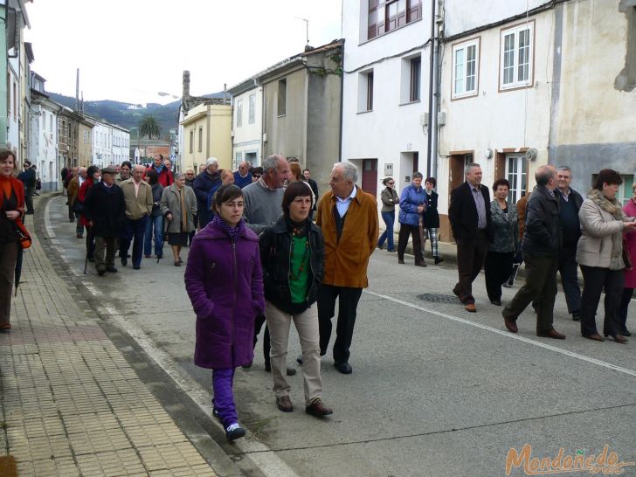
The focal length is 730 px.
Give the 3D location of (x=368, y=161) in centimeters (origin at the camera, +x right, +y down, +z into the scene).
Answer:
(174, -268, 2525)

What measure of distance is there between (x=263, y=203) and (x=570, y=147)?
10798 millimetres

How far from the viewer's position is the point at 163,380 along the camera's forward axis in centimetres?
606

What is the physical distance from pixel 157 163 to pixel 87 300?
6985mm

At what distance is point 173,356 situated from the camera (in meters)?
6.96

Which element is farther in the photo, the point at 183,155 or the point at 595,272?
the point at 183,155

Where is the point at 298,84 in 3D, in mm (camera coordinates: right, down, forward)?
(-756, -5928, 28031)

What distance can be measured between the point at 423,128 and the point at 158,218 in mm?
9490

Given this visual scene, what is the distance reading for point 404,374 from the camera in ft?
20.9

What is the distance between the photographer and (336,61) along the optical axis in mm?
26547

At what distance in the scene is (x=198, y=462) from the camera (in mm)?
4137

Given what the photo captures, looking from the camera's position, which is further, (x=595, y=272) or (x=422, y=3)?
(x=422, y=3)

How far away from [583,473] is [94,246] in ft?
32.0

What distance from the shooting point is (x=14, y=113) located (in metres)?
34.5

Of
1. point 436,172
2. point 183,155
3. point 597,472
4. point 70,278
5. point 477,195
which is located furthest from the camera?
point 183,155

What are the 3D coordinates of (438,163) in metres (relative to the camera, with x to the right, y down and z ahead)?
(3.35, -2.08, 20.31)

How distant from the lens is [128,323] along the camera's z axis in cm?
850

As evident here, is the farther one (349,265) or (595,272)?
(595,272)

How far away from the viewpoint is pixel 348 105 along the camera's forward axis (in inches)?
1021

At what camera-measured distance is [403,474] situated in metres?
4.22

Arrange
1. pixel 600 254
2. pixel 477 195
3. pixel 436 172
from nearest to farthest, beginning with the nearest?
pixel 600 254
pixel 477 195
pixel 436 172

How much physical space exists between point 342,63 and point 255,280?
22.5 m

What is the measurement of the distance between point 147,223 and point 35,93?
4268 centimetres
